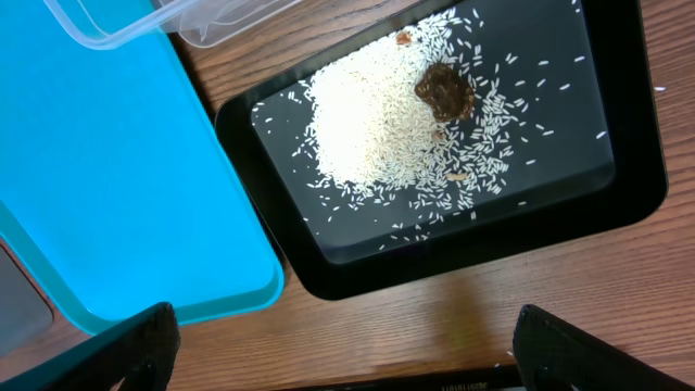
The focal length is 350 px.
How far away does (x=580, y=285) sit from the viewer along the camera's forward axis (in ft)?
0.991

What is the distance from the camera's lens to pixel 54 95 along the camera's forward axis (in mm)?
316

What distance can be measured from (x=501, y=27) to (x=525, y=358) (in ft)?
0.717

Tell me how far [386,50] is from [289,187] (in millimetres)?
138

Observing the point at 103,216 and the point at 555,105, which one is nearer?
the point at 555,105

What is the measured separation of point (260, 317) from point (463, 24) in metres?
0.340

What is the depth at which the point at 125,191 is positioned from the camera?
34.7 centimetres

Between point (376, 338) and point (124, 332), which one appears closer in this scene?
point (124, 332)

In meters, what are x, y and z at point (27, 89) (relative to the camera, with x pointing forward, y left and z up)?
(0.318, 0.289, 0.095)

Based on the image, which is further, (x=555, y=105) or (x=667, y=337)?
(x=667, y=337)

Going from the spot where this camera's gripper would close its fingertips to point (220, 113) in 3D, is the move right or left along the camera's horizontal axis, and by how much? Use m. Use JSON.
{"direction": "left", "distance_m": 0.091}

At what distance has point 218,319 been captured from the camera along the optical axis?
1.313 ft

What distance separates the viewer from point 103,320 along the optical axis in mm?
432

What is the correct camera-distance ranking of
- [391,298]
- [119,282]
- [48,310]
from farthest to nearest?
[48,310] → [119,282] → [391,298]

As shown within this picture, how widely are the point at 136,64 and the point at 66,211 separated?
0.192 m

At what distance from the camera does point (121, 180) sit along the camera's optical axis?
342 mm

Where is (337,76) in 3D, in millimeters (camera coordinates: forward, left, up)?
(263, 5, 88)

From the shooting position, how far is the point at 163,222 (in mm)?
354

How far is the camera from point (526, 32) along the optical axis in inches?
9.16

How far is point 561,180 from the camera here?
0.884 feet

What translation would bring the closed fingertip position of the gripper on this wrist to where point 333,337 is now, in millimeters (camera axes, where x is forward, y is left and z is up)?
(283, 11, -119)

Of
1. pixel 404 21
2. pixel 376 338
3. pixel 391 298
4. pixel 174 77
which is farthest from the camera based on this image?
pixel 376 338

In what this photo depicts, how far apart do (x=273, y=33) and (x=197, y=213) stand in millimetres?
184

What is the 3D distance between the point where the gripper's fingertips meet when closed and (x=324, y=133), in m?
0.207

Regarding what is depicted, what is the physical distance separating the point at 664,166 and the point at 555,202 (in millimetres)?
69

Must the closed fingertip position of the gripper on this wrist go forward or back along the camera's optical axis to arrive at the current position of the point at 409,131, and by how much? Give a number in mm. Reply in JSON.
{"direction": "forward", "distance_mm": 175}

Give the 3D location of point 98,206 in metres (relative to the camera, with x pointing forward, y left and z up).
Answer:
(0.361, 0.254, -0.013)
